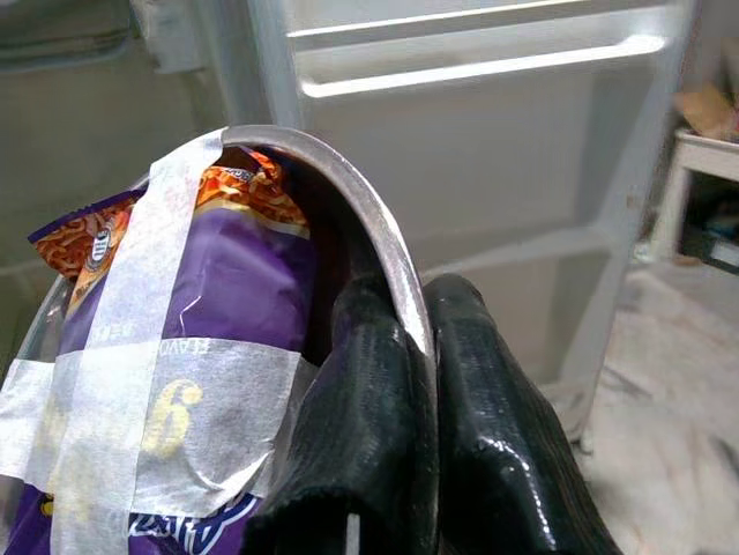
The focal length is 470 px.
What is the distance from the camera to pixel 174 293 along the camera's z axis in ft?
0.350

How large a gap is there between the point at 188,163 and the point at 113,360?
5.4 centimetres

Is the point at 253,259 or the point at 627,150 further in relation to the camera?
the point at 627,150

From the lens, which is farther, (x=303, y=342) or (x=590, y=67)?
(x=590, y=67)

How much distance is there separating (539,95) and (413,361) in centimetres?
40.5

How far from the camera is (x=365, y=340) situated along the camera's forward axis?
0.068m

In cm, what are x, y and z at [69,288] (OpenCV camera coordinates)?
(-10.4, 0.4, 16.3)

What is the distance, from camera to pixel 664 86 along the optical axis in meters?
0.426

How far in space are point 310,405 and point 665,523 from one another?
3.420ft

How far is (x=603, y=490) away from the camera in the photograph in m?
0.892

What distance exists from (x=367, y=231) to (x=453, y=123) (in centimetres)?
33.2

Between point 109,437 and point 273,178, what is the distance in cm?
6.9

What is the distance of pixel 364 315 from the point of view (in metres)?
0.077

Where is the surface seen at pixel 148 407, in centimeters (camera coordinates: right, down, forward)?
(-4.5, 2.7, 9.7)

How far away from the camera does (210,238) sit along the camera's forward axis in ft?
0.363

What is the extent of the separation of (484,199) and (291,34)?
229mm

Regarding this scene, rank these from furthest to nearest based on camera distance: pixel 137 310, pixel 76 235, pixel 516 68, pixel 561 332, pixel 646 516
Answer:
pixel 646 516 > pixel 561 332 > pixel 516 68 > pixel 76 235 > pixel 137 310

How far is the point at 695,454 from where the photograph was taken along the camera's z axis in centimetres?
94.1

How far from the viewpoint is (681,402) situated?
1.040 metres

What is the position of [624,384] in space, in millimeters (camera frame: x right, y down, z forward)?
(593, 253, 1089)

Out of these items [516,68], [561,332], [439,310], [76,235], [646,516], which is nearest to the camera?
[439,310]

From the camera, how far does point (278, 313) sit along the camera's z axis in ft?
0.367
